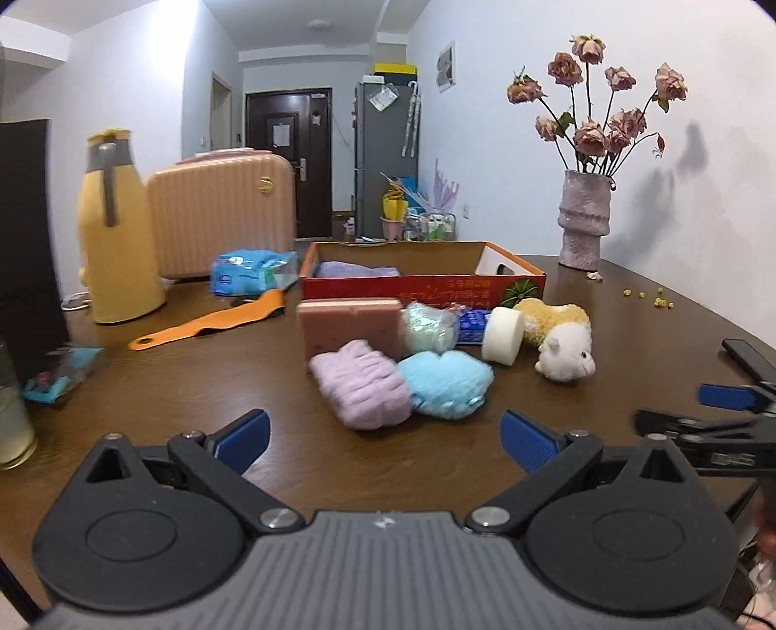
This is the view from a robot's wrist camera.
To slide the blue tissue pack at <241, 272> toward the centre of the photo, which side of it should I push, left or right?
left
Does the part of the pink ribbed suitcase at <214, 204> fall inside the right half of the frame?
no
